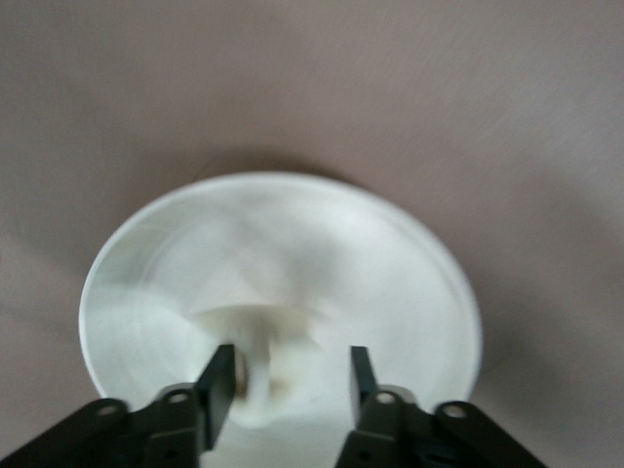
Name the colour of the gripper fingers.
Black
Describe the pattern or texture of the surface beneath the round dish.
Plain, with soft shadows
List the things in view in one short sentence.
A round white plate or shallow dish with a blurry cream-coloured object on it, on a plain surface, and two black gripper fingers.
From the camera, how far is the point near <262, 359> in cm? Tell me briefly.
18.5 cm.
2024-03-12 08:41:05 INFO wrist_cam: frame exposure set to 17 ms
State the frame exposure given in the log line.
17 ms
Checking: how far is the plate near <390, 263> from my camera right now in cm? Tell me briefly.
Approximately 18.6 cm.
